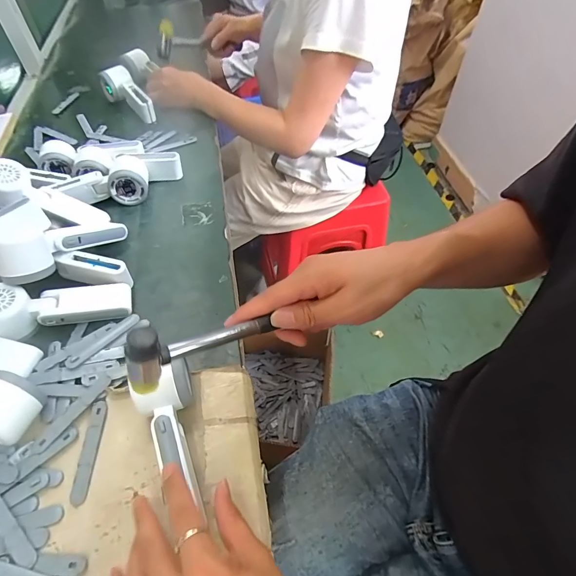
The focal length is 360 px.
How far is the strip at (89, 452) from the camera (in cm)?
36.0
